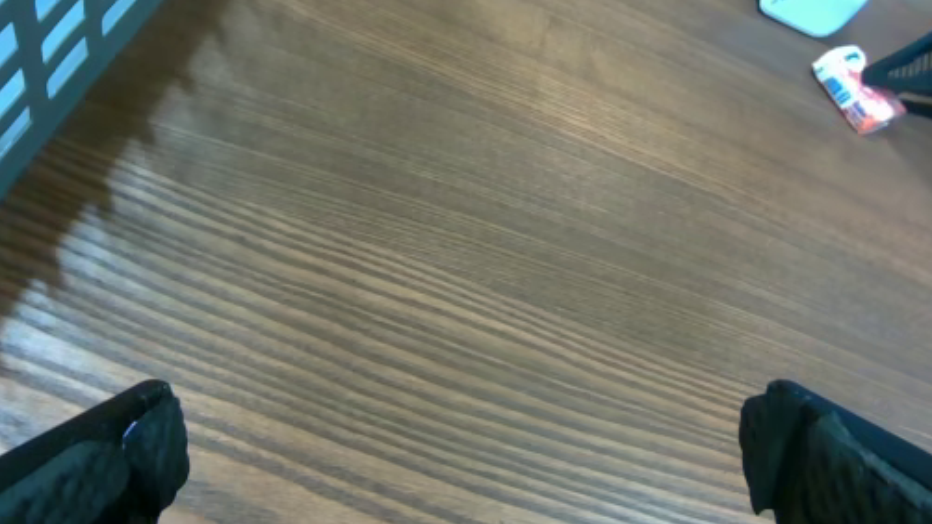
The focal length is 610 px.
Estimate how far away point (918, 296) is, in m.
0.438
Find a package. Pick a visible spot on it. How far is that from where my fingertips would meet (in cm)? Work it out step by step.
Where the fingertips would meet: at (467, 411), depth ≈ 9.5 cm
Package: at (869, 106), depth ≈ 50.1 cm
Ahead = object depth − fingertip depth = 50.1 − 9.5 = 40.6 cm
Right of the fingertips ≈ 33.4 cm
Down from the fingertips ≈ -11.0 cm
Distance = √(ahead² + right² + down²) = √(40.6² + 33.4² + (-11.0)²) = 53.7 cm
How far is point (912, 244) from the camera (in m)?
0.464
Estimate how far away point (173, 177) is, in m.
0.276
